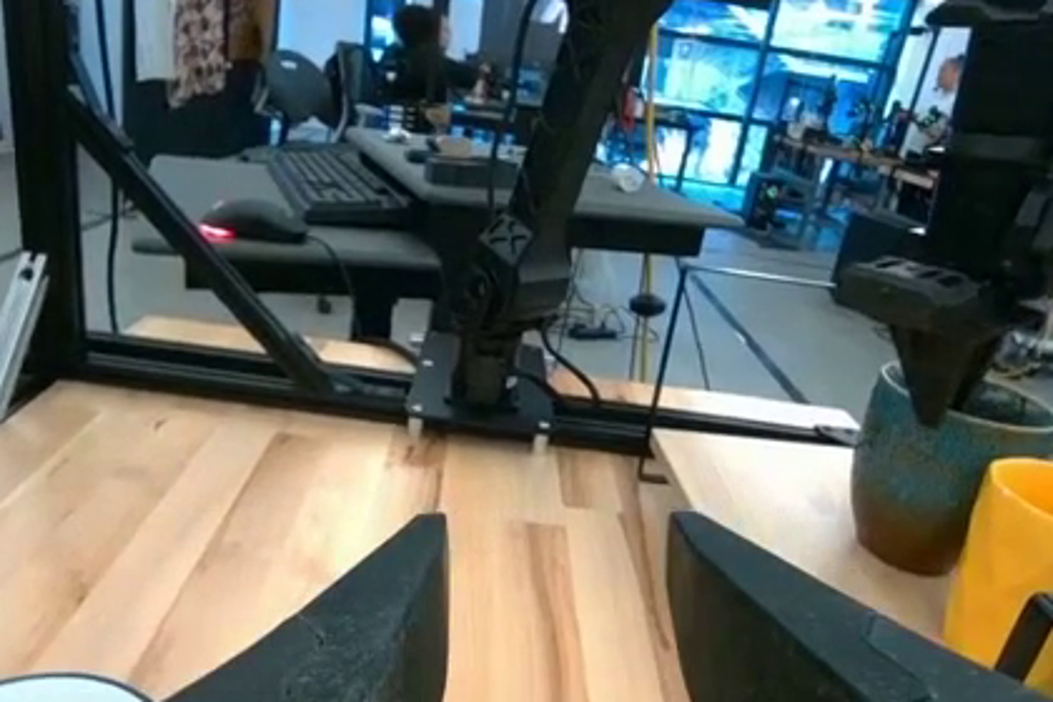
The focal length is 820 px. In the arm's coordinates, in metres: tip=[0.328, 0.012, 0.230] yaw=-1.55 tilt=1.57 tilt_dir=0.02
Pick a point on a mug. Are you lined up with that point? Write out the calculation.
Mug: at (923, 462)
Spot straight below the gripper: below the picture
Offset right in the picture ~ 0.265 m
Offset up in the picture ~ 0.337 m
Picture right, in the arm's axes = (cos(yaw), sin(yaw)) = (cos(-1.55), sin(-1.55)) = (0.021, -1.000)
Picture up, in the arm's axes = (-sin(yaw), cos(yaw)) = (1.000, 0.021)
Move = offset right * picture right + offset up * picture up = 0.265 * (0.021, -1.000) + 0.337 * (1.000, 0.021) = (0.343, -0.258) m
Goal = tip + move = (0.328, 0.012) + (0.343, -0.258) = (0.671, -0.246) m
Distance to move = sqrt(0.343**2 + (-0.258)**2) = 0.429 m
Lined up (within 0.02 m)? 0.429 >= 0.02, so no
